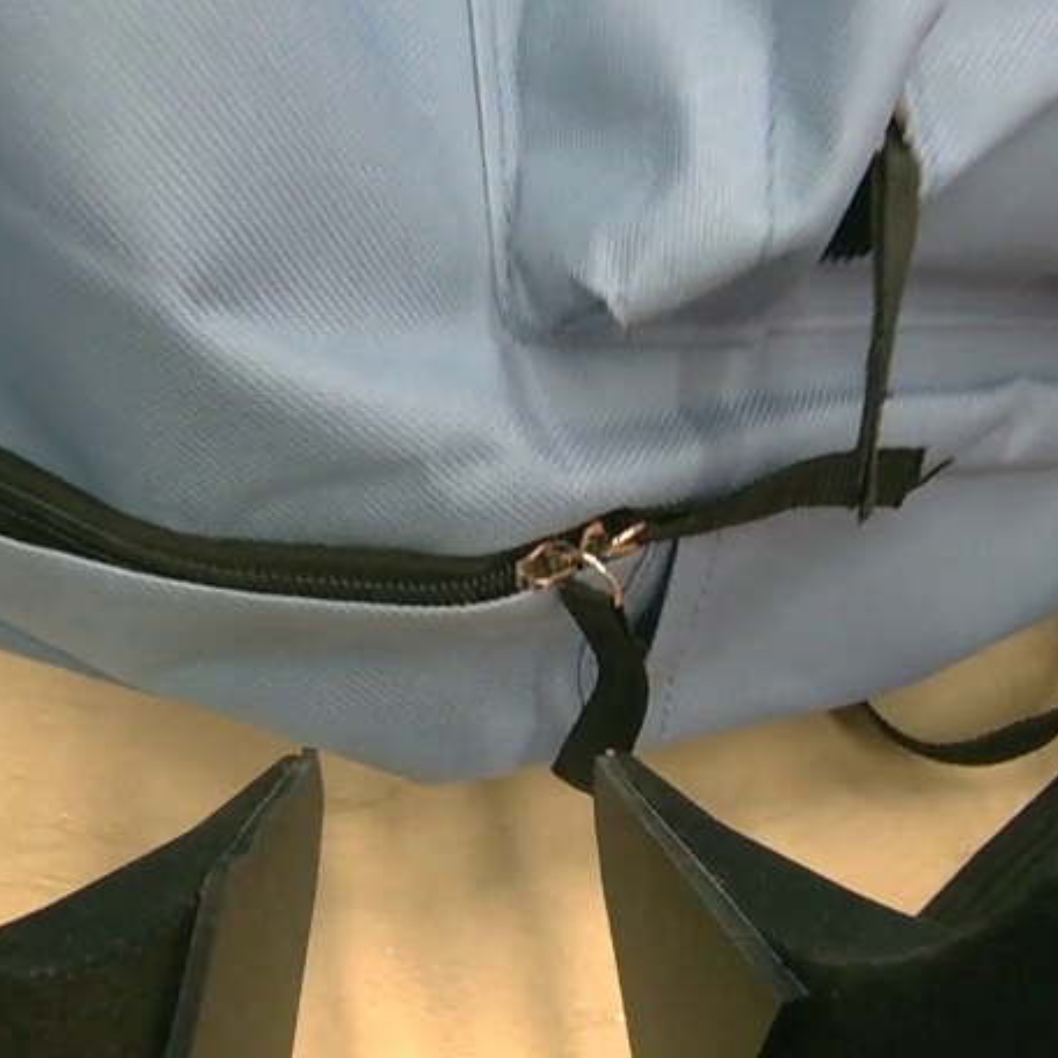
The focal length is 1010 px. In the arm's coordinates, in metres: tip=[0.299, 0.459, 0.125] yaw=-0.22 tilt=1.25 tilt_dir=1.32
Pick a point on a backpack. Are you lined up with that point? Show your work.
Backpack: at (481, 356)
Where the gripper would land if it went straight down: (410, 888)
Error right in the picture ≈ 0.000 m
Error up in the picture ≈ 0.048 m
Picture right, in the arm's axes = (cos(yaw), sin(yaw)) = (cos(-0.22), sin(-0.22)) = (0.976, -0.218)
Picture up, in the arm's axes = (-sin(yaw), cos(yaw)) = (0.218, 0.976)
Move = error right * picture right + error up * picture up = 0.000 * (0.976, -0.218) + 0.048 * (0.218, 0.976) = (0.010, 0.047) m
Goal = tip + move = (0.299, 0.459) + (0.010, 0.047) = (0.309, 0.506) m
Distance to move = sqrt(0.010^2 + 0.047^2) = 0.048 m
Lined up (within 0.02 m)? 0.048 >= 0.02, so no
